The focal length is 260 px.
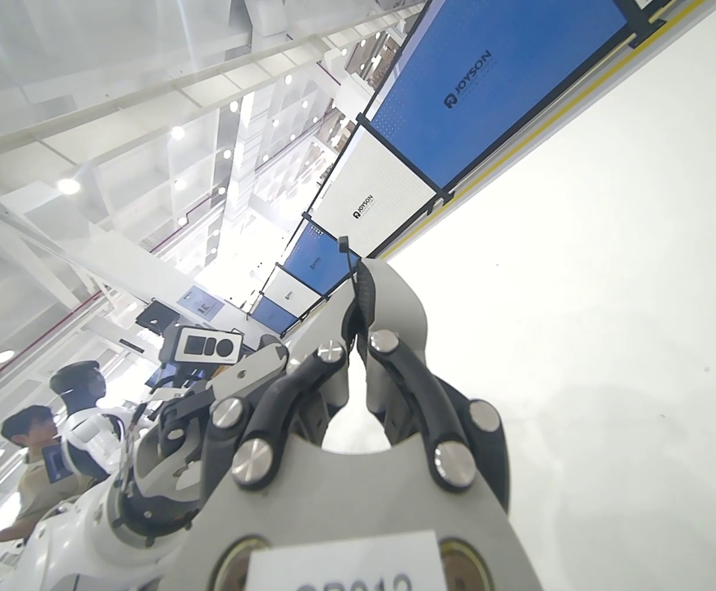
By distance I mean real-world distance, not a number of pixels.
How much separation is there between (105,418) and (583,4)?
288.8cm

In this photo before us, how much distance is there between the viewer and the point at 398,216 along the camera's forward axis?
2269 mm

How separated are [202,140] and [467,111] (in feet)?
13.568

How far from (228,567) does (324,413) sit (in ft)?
0.137

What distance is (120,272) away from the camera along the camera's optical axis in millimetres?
3353

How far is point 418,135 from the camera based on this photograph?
176.1 centimetres

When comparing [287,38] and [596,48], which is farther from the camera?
[287,38]

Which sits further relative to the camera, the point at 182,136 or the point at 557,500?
the point at 182,136

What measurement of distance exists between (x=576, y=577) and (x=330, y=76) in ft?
21.341

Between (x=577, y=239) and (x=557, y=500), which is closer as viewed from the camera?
(x=557, y=500)

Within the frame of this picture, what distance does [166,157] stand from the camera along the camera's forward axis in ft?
12.495

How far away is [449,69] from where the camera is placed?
1.446 m

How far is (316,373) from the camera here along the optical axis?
85 millimetres

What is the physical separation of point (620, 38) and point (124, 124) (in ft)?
14.352

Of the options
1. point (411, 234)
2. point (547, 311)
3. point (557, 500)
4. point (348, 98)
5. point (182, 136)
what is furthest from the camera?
point (348, 98)

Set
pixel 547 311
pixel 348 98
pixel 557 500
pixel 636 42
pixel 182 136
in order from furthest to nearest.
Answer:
pixel 348 98
pixel 182 136
pixel 636 42
pixel 547 311
pixel 557 500

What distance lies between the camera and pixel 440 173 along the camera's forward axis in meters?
1.893

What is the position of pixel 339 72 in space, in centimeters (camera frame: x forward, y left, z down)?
(487.9, 35.9, -443.9)

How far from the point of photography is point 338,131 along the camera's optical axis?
539.3 cm

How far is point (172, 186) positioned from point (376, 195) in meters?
3.737

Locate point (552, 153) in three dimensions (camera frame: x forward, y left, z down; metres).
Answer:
(0.311, -0.258, -0.188)

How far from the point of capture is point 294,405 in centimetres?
7.8

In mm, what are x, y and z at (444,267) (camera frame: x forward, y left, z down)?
(382, -131, -44)
